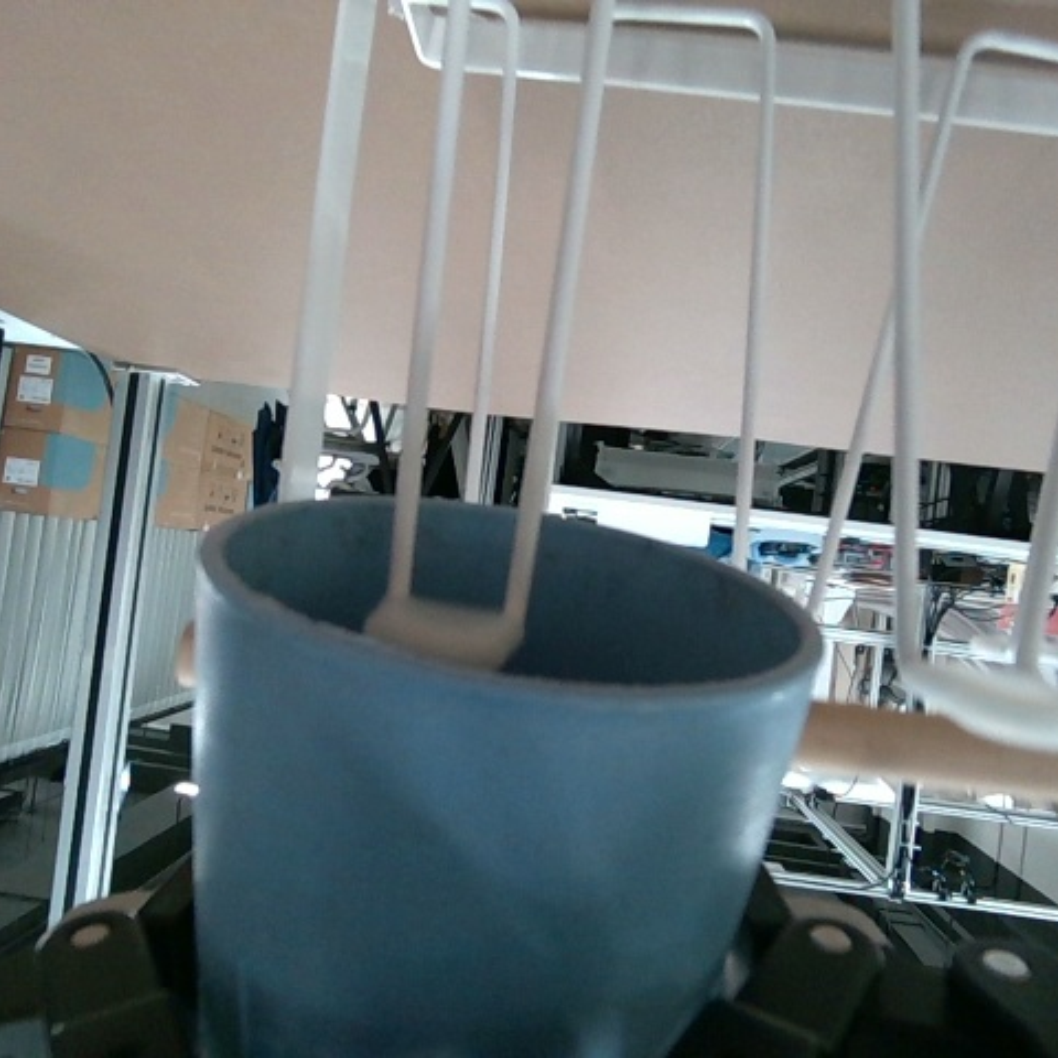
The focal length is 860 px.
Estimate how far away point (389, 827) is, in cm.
8.0
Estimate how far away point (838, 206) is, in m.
0.319
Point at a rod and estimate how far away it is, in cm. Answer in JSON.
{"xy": [1054, 768], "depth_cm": 15.4}
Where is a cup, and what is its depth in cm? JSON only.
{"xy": [483, 818], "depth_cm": 7.9}
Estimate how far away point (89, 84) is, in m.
0.298
